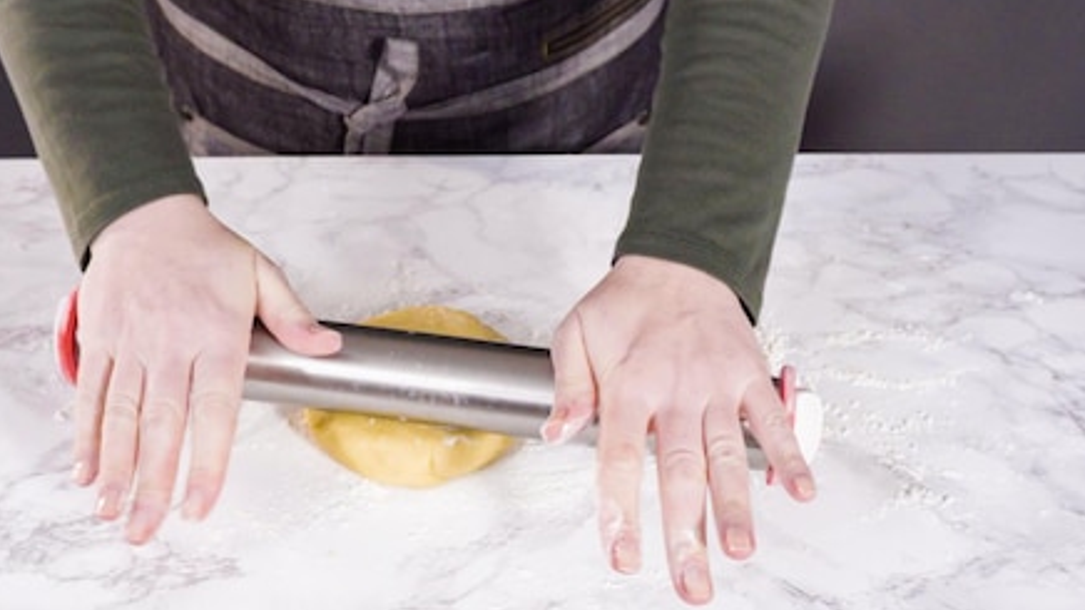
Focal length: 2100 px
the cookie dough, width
I'd say 10.6 cm.
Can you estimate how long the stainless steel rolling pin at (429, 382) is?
40.8 cm end to end.
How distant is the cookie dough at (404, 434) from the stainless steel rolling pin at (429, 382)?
It comes to 5.3 cm.
